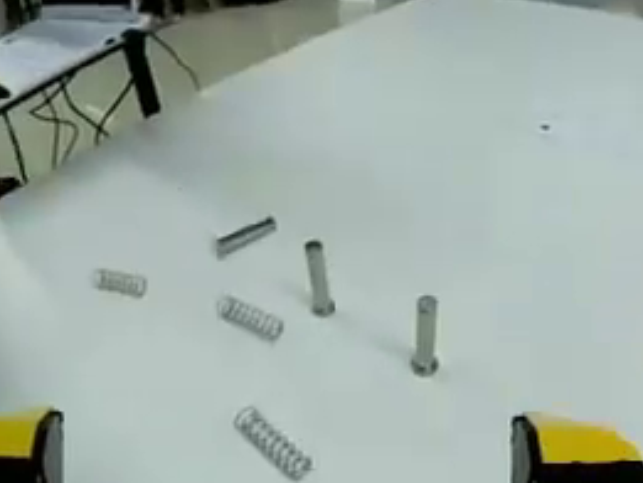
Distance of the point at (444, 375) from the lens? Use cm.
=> 30.7 cm.
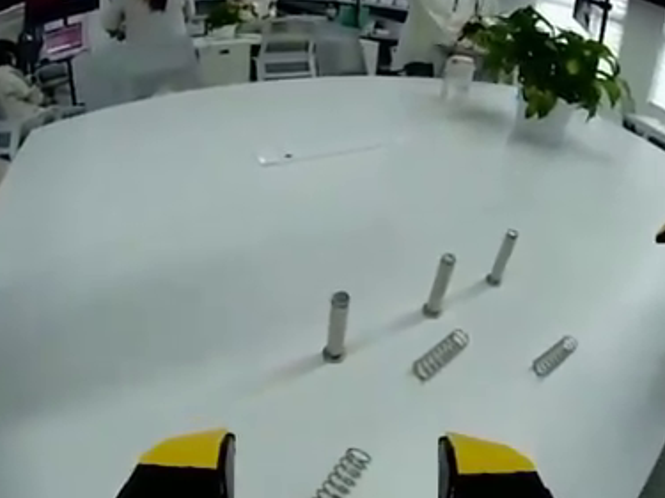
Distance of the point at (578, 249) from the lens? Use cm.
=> 41.0 cm.
